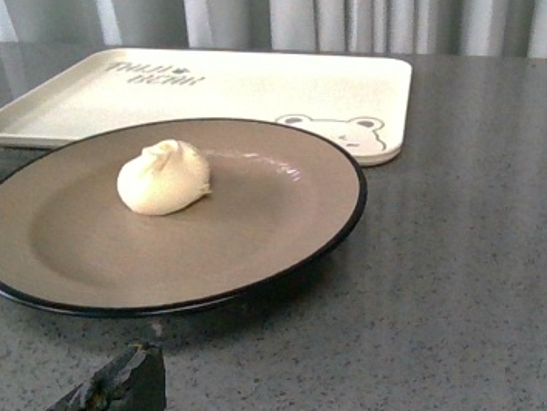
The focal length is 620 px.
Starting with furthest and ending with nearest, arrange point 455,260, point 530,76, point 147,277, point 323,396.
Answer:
1. point 530,76
2. point 455,260
3. point 147,277
4. point 323,396

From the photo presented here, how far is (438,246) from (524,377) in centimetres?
12.2

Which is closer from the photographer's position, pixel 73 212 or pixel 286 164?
pixel 73 212

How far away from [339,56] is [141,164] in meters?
0.44

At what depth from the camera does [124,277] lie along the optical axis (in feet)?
1.14

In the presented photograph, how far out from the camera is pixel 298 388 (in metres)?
0.29

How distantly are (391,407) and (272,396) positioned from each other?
5.6 cm

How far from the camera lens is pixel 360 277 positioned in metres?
0.37

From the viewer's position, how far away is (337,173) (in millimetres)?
392

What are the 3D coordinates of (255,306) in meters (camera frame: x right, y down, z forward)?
(-0.009, 0.057, 0.350)

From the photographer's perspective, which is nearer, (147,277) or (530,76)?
(147,277)

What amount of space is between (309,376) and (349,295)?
0.222 feet

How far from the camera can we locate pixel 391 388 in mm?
286

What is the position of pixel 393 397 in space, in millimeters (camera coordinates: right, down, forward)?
(56, 90, 281)

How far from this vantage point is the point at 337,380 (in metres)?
0.29

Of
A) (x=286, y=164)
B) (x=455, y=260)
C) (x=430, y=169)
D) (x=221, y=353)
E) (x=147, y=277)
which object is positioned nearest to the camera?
(x=221, y=353)

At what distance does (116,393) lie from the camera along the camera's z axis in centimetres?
8.5

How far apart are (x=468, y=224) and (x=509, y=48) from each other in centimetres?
45.5

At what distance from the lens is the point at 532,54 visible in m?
0.77

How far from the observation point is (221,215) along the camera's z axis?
399mm

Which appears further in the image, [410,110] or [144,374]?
[410,110]

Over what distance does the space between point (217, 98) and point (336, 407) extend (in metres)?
0.44

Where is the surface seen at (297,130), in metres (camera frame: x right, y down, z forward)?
(0.018, -0.053, 0.444)
